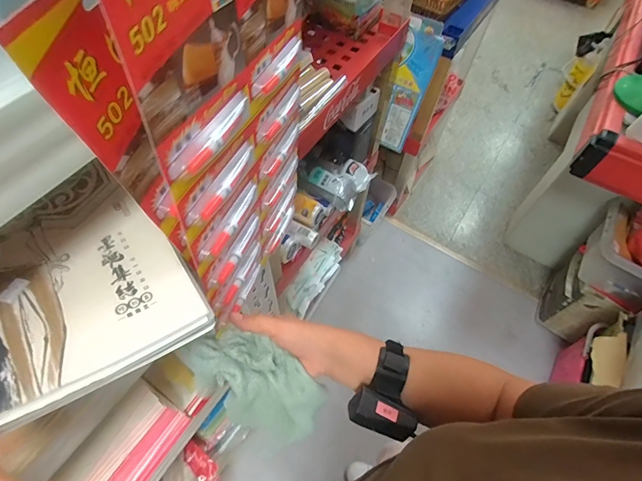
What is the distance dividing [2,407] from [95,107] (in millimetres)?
201

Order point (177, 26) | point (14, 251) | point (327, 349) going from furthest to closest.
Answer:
point (327, 349)
point (14, 251)
point (177, 26)

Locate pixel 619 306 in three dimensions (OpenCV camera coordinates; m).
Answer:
(0.909, 0.202, 1.114)

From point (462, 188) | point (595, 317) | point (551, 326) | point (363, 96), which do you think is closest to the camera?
point (363, 96)

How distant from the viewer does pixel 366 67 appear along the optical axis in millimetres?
709

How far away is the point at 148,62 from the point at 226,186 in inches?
5.04

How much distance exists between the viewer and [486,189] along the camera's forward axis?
177.2 centimetres

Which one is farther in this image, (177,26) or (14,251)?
(14,251)

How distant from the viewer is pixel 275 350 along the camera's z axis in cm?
43.0

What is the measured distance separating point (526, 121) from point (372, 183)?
39.16 inches

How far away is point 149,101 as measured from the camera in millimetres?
217

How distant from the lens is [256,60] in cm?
31.7

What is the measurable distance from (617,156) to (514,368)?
790mm

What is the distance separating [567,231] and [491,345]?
21.09 inches

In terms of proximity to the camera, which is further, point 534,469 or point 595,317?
point 595,317

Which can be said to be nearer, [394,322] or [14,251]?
[14,251]

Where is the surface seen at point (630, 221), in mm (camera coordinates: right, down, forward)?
(921, -55, 1087)

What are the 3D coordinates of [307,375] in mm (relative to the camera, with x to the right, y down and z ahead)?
(-16, 155, 426)

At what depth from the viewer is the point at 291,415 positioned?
0.436 metres

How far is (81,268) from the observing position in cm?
31.4

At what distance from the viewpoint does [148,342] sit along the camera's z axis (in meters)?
0.284

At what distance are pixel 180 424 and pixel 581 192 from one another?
4.412ft

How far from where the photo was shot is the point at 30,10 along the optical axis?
15.7 cm
